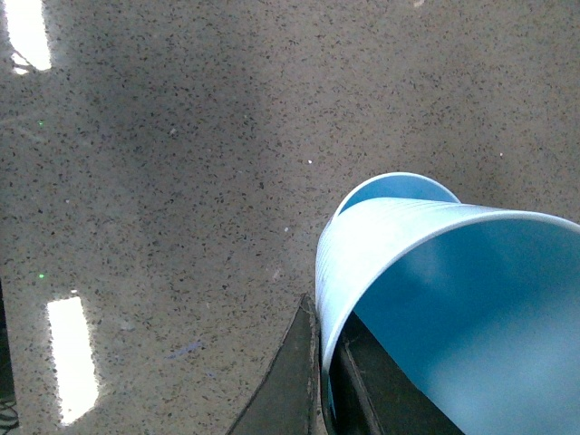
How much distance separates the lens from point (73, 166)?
23.0 centimetres

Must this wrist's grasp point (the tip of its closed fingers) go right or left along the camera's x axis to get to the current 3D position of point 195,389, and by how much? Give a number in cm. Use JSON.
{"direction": "left", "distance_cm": 6.8}

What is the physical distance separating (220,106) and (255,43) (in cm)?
5.4

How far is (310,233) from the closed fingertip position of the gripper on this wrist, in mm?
149

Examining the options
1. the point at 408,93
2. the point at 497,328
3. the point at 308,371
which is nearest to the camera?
the point at 308,371

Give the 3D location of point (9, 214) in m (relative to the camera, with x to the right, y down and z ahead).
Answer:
(-0.174, -0.005, 0.221)

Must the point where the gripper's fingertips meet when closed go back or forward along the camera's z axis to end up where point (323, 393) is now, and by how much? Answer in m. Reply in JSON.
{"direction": "back", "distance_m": 0.021}

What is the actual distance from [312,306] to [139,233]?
0.571 ft

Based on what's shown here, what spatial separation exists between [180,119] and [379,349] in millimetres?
214

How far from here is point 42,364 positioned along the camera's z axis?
216mm

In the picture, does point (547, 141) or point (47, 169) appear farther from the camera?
point (547, 141)

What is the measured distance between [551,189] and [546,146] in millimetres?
35

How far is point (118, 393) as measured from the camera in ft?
0.73

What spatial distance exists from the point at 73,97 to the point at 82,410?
0.20 meters

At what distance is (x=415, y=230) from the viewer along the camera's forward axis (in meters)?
0.08

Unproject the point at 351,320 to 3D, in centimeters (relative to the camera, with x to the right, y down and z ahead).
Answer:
(1.4, 2.3, 8.4)

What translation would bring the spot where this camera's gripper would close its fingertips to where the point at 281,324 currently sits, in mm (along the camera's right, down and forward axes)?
(-14, 46, 139)

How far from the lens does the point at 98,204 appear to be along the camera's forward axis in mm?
230

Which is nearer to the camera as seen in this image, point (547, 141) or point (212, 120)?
point (212, 120)

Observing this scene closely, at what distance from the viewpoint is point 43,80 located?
0.762 ft

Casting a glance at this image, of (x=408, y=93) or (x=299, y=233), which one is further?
(x=408, y=93)

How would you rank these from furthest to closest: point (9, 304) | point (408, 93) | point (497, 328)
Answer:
point (408, 93) → point (9, 304) → point (497, 328)

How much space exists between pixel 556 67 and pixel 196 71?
28.9cm

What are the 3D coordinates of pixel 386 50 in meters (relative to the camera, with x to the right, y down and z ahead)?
(0.073, -0.130, 0.272)

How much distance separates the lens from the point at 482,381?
0.12m

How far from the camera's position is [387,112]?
0.875 ft

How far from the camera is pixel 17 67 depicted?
0.23 metres
